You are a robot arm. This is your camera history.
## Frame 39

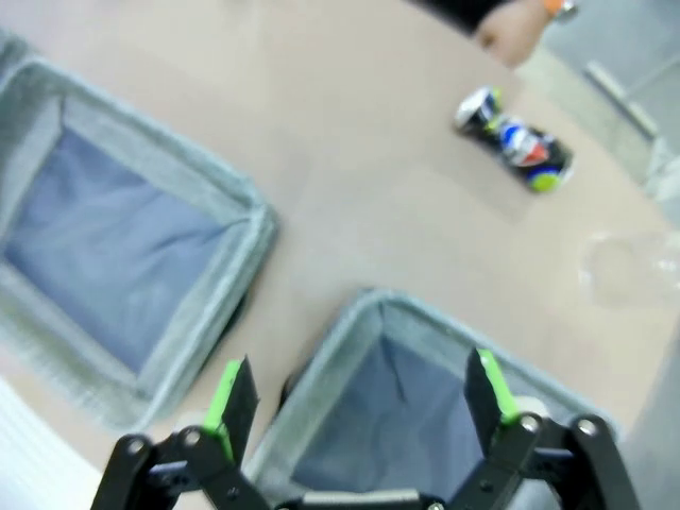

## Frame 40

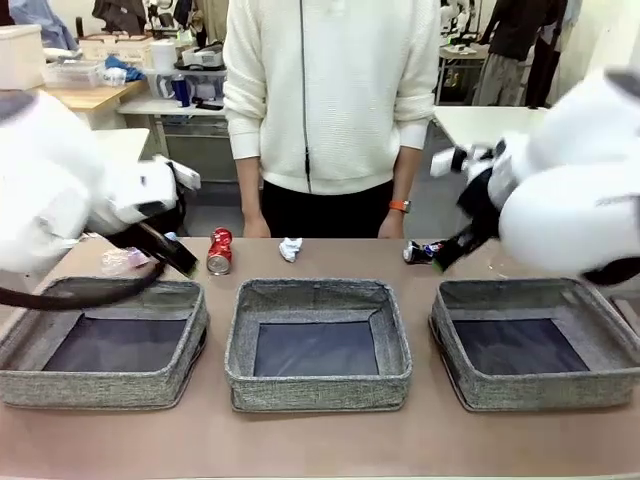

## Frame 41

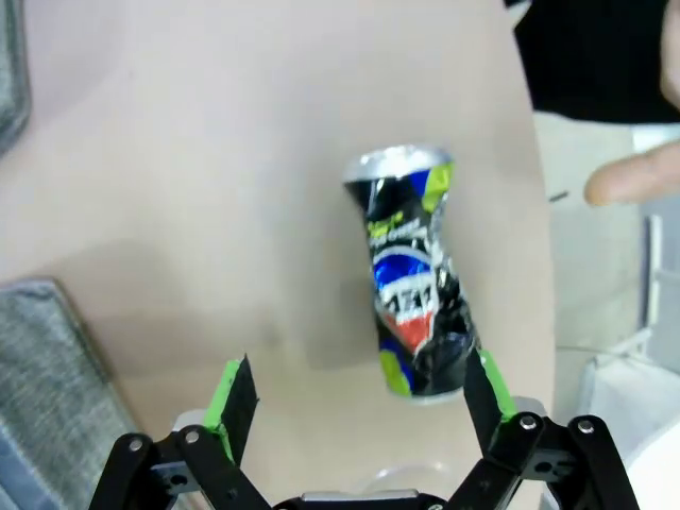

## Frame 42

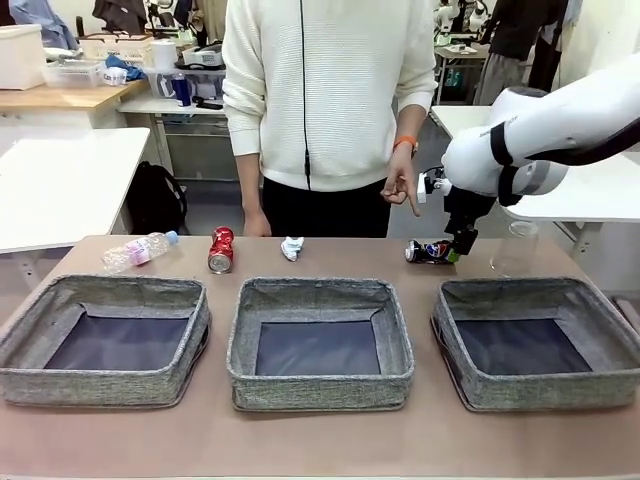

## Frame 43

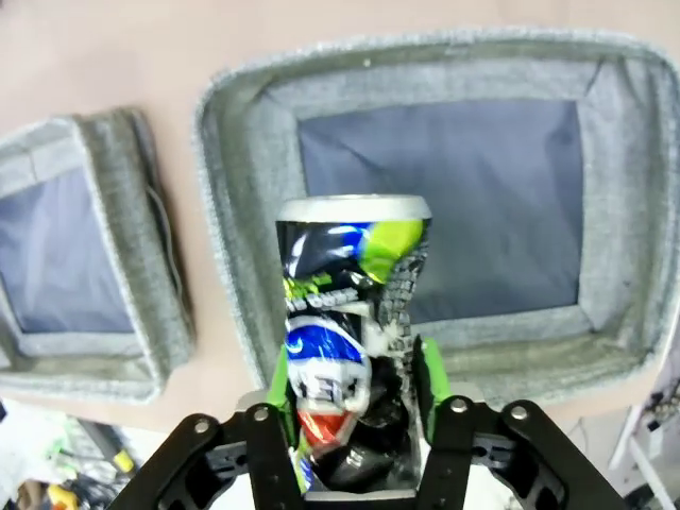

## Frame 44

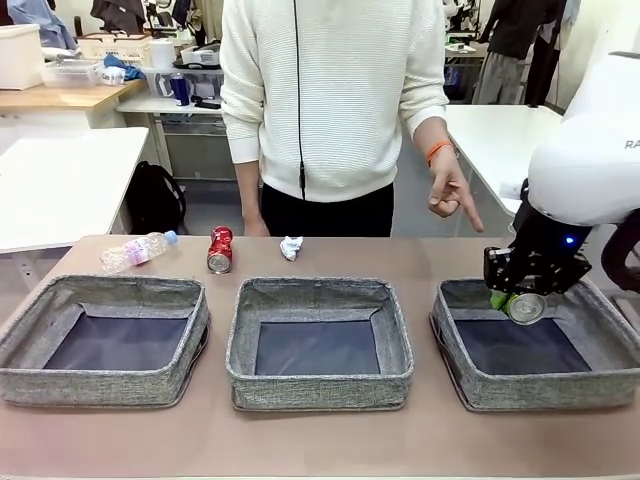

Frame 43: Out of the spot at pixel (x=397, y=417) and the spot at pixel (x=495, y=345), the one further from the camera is the spot at pixel (x=495, y=345).
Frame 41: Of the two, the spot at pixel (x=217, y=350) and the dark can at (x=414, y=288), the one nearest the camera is the dark can at (x=414, y=288).
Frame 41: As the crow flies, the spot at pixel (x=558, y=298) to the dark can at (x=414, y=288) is 130 centimetres.
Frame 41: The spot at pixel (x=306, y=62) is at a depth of 17 centimetres.
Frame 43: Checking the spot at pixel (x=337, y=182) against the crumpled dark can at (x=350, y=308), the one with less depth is the crumpled dark can at (x=350, y=308).
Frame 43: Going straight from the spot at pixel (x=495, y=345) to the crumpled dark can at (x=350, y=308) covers 22 centimetres.
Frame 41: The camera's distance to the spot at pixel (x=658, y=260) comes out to 117 centimetres.
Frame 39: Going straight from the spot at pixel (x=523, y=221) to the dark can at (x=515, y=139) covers 8 centimetres.
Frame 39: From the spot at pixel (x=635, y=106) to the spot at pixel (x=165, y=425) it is 200 centimetres.
